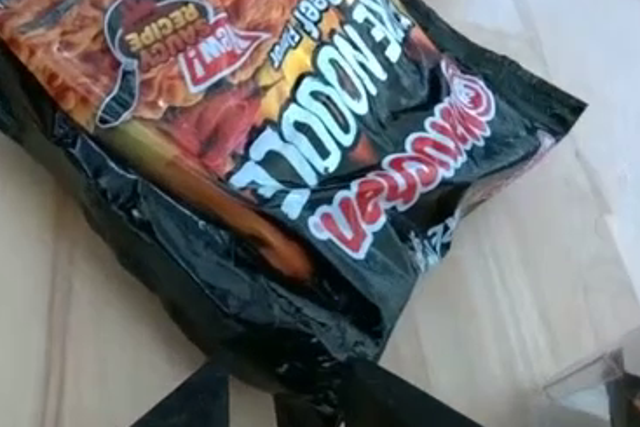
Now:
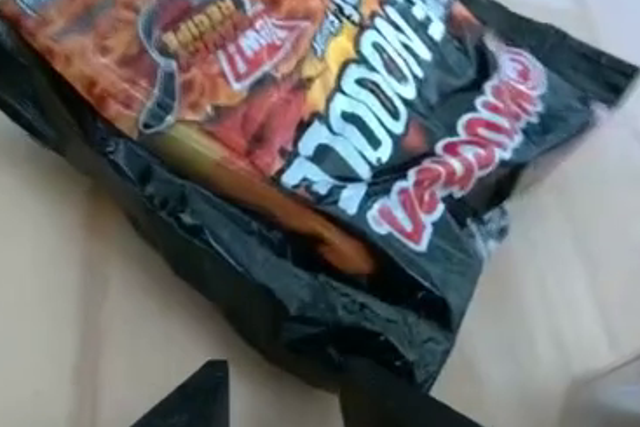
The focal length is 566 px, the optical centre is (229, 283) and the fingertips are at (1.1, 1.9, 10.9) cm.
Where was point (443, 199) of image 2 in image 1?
[386, 211]
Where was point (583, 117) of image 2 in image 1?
[528, 145]
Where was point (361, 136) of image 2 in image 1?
[311, 146]
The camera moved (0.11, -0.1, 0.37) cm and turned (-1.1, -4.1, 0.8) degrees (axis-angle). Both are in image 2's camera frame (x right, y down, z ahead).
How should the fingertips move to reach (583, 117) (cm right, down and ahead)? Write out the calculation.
Same point in image 1: (528, 145)
Lens distortion: small
With the camera's turn undone = (528, 145) rotated by (1.1, 4.1, -0.8) degrees = (581, 123)
Disparity in y = 123 - 117 = 6 px, too small to triangulate
Estimated depth: about 14.3 cm
Right of the camera = (x - centre x) * depth / focal length = (583 - 229) * 14.3 / 566 = 8.9 cm
Down from the camera = (y - centre y) * depth / focal length = (117 - 283) * 14.3 / 566 = -4.2 cm
From the fingertips = (right, down, depth) - fingertips = (8.9, -4.2, 14.3) - (1.1, 1.9, 10.9) = (7.8, -6.1, 3.4) cm
Between the fingers? no
